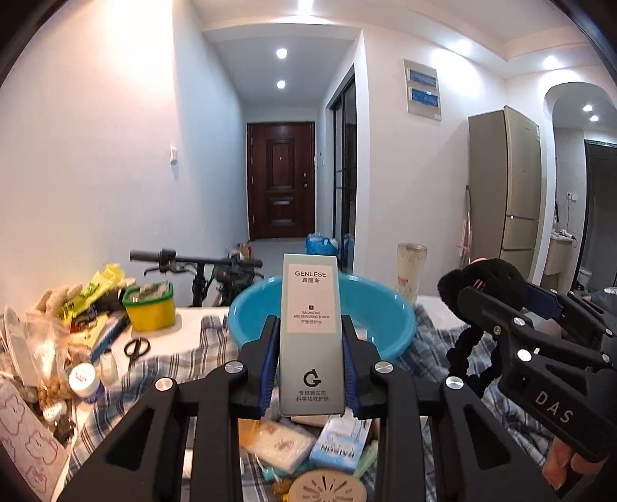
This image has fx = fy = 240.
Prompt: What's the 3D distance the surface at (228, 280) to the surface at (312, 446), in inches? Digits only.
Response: 37.1

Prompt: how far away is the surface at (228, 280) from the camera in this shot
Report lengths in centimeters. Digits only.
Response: 107.3

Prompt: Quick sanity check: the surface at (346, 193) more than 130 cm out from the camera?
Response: yes

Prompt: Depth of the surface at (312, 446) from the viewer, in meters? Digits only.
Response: 0.220

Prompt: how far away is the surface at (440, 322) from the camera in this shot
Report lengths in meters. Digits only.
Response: 0.525

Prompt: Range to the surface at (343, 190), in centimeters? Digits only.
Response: 270.9

